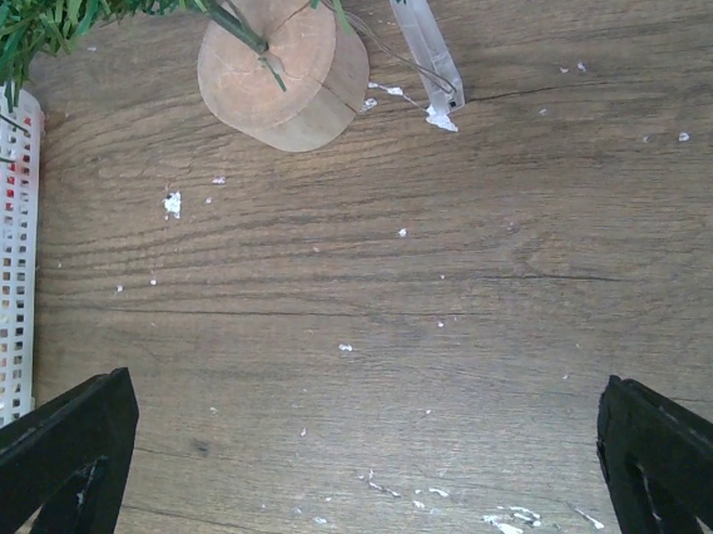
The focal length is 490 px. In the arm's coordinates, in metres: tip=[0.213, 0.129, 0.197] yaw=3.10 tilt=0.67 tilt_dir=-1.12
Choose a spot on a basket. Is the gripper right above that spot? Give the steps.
Basket: at (8, 204)
Spot straight below the gripper: (504, 341)
Gap right in the image ~ -0.359 m
Gap up in the image ~ 0.092 m
Image right, in the arm's axes = (cos(yaw), sin(yaw)) = (cos(3.10), sin(3.10)) = (-0.999, 0.042)
Image up, in the arm's axes = (-sin(yaw), cos(yaw)) = (-0.042, -0.999)
Move = gap right * image right + gap up * image up = -0.359 * (-0.999, 0.042) + 0.092 * (-0.042, -0.999) = (0.355, -0.107) m
Goal = tip + move = (0.213, 0.129) + (0.355, -0.107) = (0.568, 0.022) m
Length of the move = sqrt(0.355**2 + (-0.107)**2) = 0.371 m
Lined up (within 0.02 m)? 0.371 >= 0.02, so no
